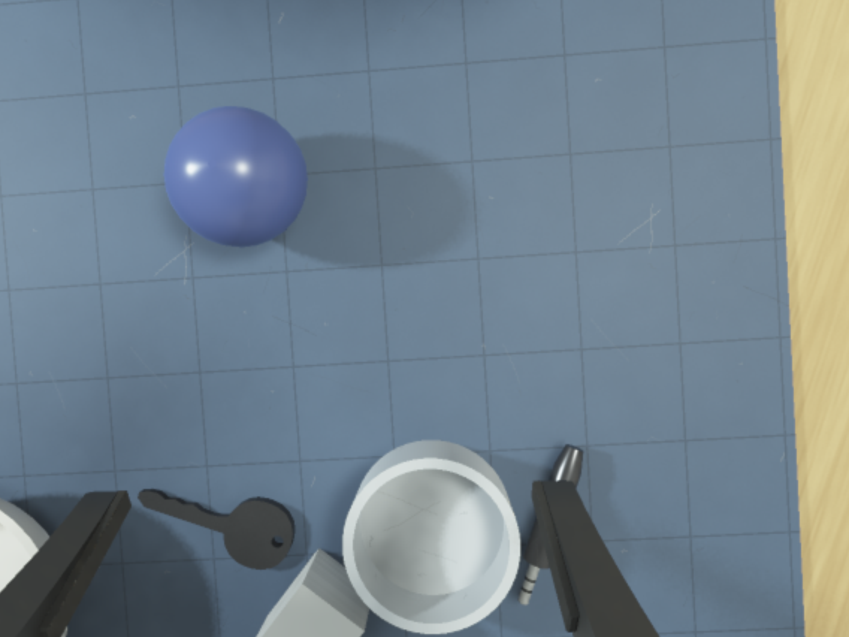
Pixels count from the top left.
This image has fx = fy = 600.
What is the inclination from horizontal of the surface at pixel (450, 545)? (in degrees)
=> About 0°
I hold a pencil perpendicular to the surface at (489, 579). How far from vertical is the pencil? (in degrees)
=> About 89°
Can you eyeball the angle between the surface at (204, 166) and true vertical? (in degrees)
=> About 82°
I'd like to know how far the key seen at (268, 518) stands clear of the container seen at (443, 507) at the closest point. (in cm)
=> About 1.9 centimetres
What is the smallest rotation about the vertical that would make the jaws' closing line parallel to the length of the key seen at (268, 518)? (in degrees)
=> About 28°
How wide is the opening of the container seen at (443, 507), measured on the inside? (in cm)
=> About 4.5 centimetres
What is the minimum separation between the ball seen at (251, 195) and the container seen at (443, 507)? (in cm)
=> About 7.5 centimetres
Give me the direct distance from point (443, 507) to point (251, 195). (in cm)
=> About 11.1 centimetres
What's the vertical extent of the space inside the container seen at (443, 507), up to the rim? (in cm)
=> About 1.6 centimetres
